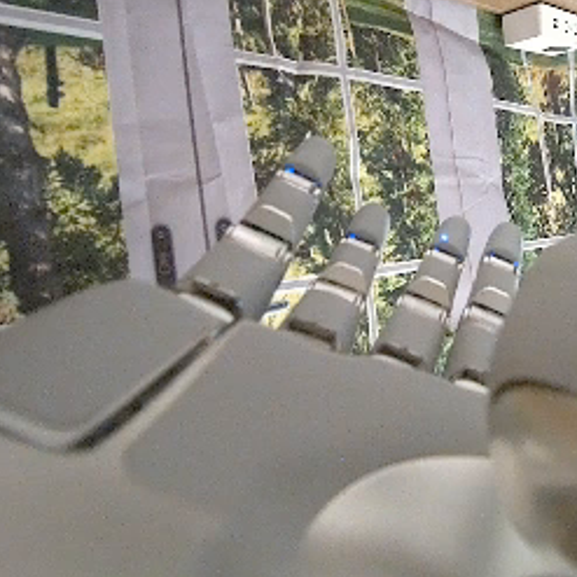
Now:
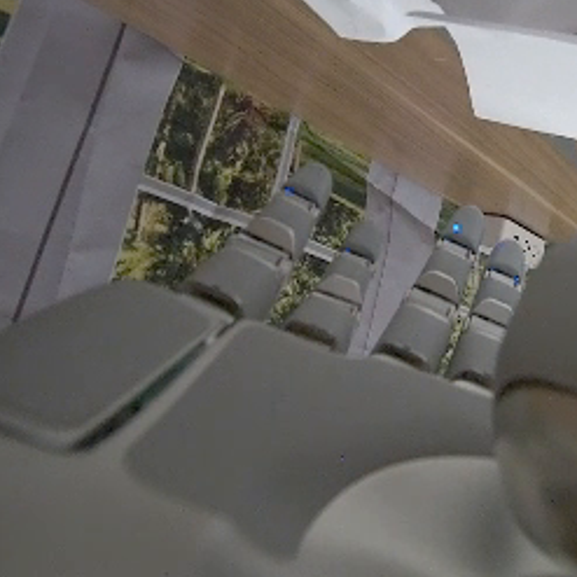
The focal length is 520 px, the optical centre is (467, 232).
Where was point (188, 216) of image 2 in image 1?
[280, 76]
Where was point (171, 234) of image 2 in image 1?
[274, 94]
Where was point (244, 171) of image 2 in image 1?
[306, 27]
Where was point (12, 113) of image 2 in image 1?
[126, 24]
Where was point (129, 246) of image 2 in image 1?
[249, 110]
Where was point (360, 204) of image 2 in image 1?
[408, 31]
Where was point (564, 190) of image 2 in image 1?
out of view
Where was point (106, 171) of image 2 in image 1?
[208, 54]
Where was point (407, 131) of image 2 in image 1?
out of view
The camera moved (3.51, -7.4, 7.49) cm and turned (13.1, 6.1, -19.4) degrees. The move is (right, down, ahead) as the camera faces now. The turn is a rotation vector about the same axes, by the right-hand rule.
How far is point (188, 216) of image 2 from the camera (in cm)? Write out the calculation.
Same point in image 1: (280, 76)
Lens distortion: small, but non-square pixels can throw off triangulation
Estimated depth ≈ 42.7 cm
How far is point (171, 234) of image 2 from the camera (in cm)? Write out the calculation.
Same point in image 1: (274, 94)
Lens distortion: small, but non-square pixels can throw off triangulation
Estimated depth ≈ 41.7 cm
